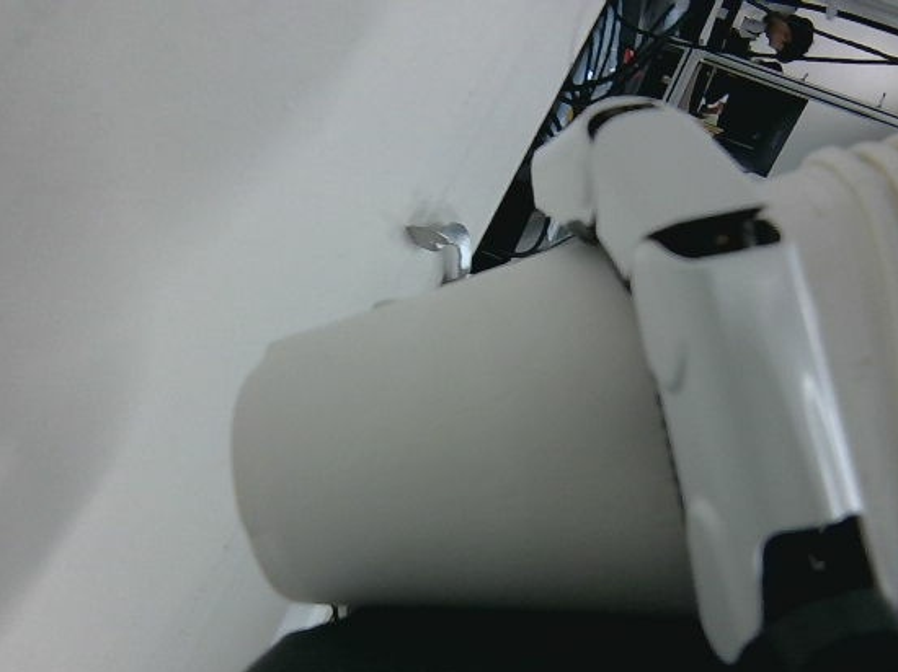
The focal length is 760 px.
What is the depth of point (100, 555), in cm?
26.3
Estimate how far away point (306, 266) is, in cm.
32.4
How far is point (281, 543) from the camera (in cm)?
12.3
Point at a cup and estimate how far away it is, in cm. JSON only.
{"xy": [456, 473], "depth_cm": 11.1}
